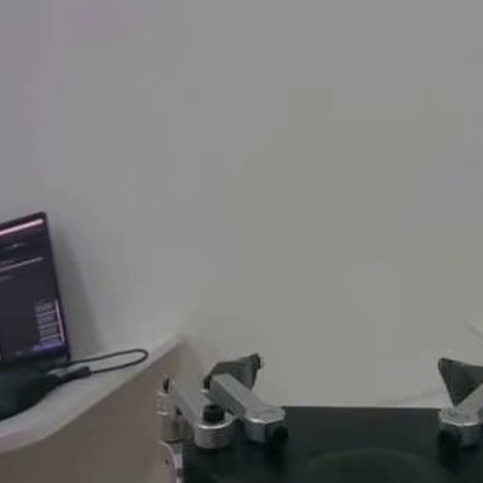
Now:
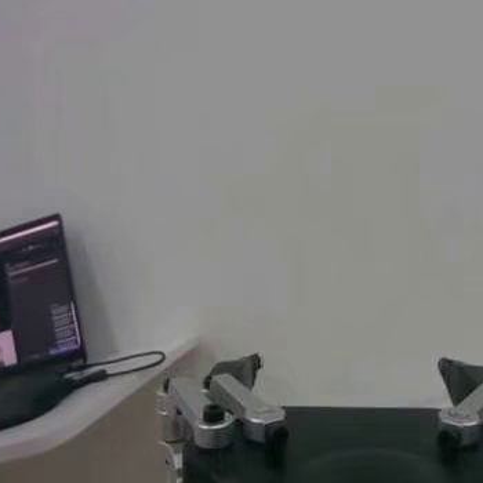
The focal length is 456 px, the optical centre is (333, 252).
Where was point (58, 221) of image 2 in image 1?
[43, 219]
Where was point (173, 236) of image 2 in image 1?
[158, 236]
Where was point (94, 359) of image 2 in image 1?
[78, 356]
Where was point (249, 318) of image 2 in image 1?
[232, 317]
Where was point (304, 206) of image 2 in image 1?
[287, 208]
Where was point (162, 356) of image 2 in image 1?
[144, 354]
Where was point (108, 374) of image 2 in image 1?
[91, 371]
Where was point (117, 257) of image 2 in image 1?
[102, 255]
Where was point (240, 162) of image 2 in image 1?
[225, 164]
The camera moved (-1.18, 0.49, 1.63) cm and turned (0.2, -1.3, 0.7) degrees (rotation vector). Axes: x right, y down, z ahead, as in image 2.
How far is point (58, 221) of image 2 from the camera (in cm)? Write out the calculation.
Same point in image 1: (43, 219)
Lens distortion: small
With the camera's turn undone = (43, 219) rotated by (-0.2, 1.3, -0.7) degrees = (57, 224)
Disparity in y = 224 − 221 = 3 px, too small to triangulate
Estimated depth ≈ 72.7 cm
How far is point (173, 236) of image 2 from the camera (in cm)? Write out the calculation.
Same point in image 1: (158, 236)
Lens distortion: small
With the camera's turn undone = (158, 236) rotated by (-0.2, 1.3, -0.7) degrees = (170, 240)
Disparity in y = 240 − 236 = 4 px, too small to triangulate
Estimated depth ≈ 73.9 cm
